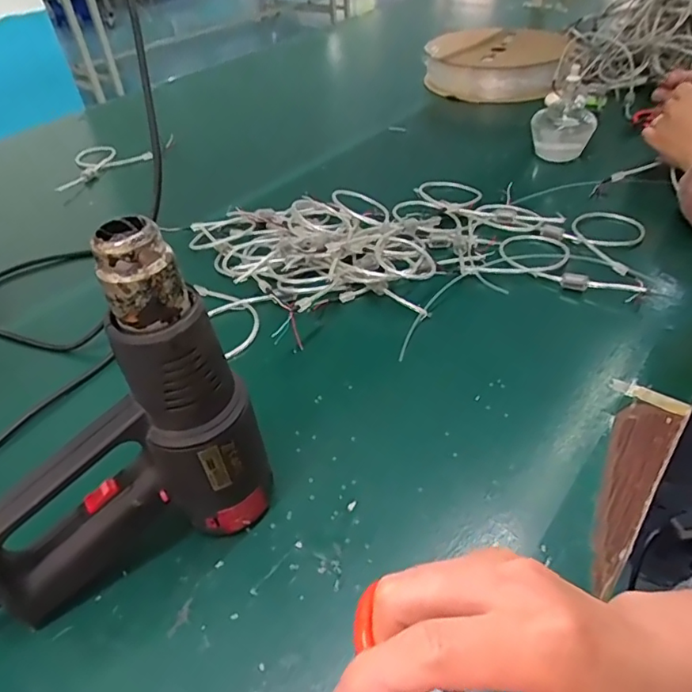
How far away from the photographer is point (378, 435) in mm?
438

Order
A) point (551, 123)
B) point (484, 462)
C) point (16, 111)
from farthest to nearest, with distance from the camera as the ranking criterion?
point (16, 111) → point (551, 123) → point (484, 462)

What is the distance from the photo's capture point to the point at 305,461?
0.420 meters

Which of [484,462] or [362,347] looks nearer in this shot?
[484,462]

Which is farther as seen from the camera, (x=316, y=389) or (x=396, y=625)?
(x=316, y=389)

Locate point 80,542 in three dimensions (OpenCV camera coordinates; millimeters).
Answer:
(-167, 123, 328)

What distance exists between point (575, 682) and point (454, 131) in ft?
3.463

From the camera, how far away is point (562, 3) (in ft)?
5.509

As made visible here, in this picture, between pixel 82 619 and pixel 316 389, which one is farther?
pixel 316 389

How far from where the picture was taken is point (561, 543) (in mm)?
353

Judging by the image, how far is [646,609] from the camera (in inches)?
8.48

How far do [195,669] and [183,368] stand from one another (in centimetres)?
18.5

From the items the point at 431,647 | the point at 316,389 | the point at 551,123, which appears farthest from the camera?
the point at 551,123

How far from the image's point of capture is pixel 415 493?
0.393 m

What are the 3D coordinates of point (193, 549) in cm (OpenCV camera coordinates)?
(-10.8, 14.3, 36.9)

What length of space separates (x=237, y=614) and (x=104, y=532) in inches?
3.92

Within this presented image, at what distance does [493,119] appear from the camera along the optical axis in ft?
3.337

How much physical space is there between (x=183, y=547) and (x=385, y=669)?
25.3 centimetres

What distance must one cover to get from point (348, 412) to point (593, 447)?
0.651 ft

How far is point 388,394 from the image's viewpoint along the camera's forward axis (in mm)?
468

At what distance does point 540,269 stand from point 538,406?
0.193 meters

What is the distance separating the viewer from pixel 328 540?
370mm

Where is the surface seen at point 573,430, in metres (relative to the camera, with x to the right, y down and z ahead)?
(0.184, 0.068, 0.423)
